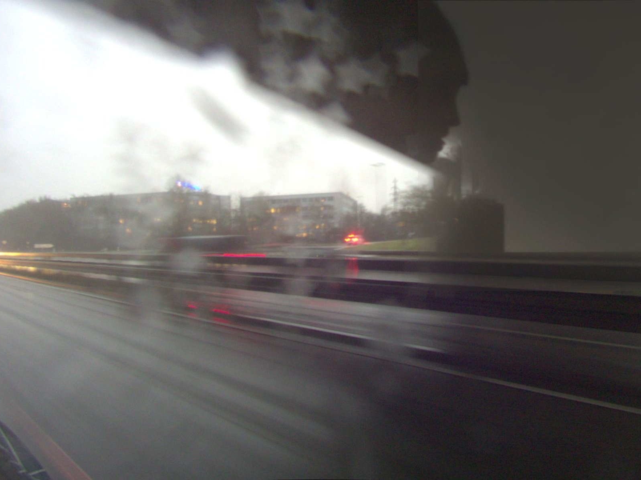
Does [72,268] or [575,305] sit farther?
[72,268]

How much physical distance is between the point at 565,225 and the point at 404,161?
16975mm

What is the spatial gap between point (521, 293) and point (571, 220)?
97.5 ft

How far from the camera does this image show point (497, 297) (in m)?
5.33

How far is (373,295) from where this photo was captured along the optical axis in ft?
21.9

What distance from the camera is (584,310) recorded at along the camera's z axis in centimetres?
473

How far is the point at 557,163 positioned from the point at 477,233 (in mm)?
7369

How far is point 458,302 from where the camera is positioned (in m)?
5.71

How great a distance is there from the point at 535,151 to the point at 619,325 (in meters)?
17.8

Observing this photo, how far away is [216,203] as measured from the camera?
77.3 meters

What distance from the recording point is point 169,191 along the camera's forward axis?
254 feet

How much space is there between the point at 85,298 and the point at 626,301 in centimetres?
1282

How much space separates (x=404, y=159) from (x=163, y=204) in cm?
6156

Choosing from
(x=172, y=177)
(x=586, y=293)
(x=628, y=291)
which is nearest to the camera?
(x=628, y=291)

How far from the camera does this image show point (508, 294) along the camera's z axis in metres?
5.53

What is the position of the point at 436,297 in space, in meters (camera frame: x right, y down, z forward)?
(1.72, 0.83, 5.95)

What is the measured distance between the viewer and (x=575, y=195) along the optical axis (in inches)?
1198

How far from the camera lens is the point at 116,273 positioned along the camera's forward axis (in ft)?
43.9

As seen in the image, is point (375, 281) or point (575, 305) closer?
point (575, 305)

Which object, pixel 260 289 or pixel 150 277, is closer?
pixel 260 289

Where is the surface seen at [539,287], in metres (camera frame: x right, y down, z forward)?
(3.01, 0.64, 5.49)

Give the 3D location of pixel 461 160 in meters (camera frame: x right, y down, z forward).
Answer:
(6.03, -3.31, 17.09)

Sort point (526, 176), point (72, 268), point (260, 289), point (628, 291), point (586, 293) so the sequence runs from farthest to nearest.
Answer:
point (526, 176) > point (72, 268) > point (260, 289) > point (586, 293) > point (628, 291)
